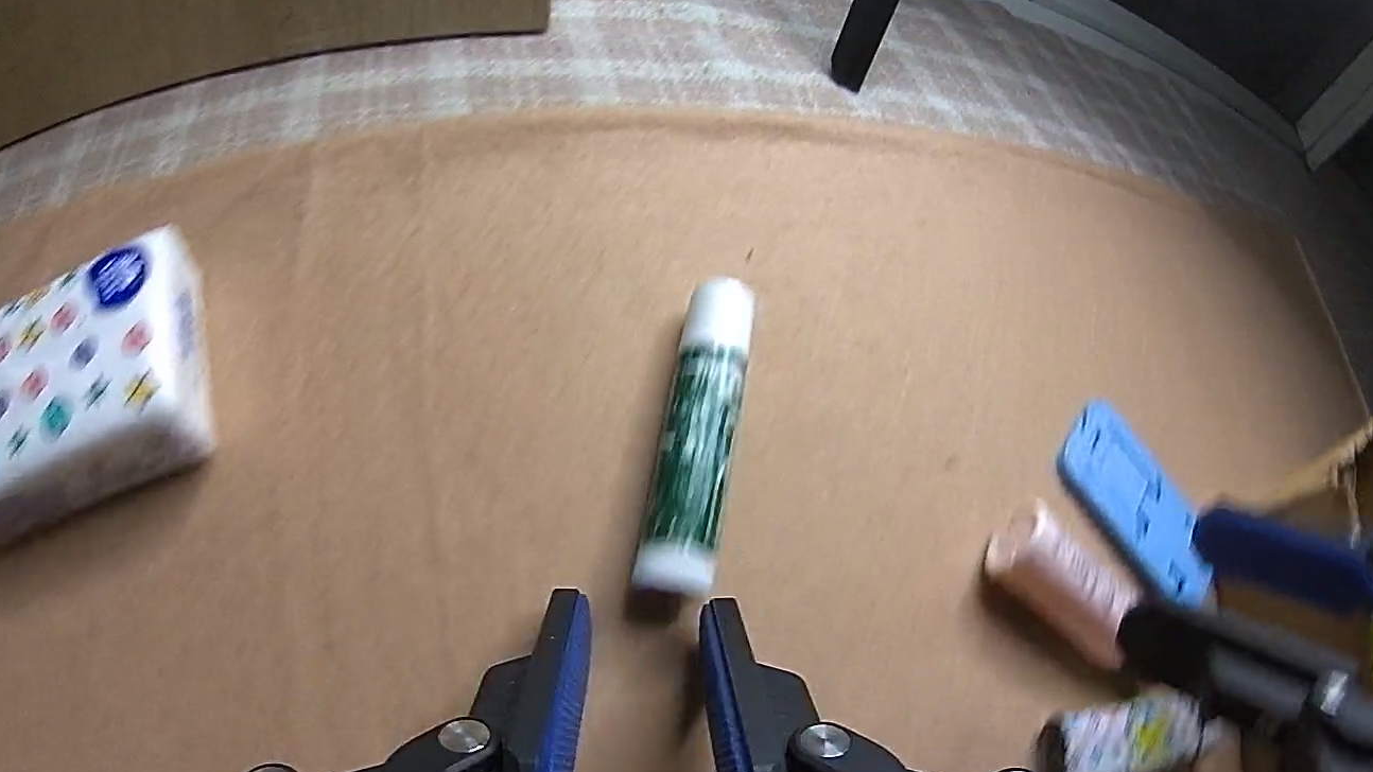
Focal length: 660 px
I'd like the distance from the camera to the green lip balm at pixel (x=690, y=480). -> The green lip balm at pixel (x=690, y=480) has a depth from the camera of 5.0 in.
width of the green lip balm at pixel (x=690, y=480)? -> The breadth of the green lip balm at pixel (x=690, y=480) is about 0.6 in.
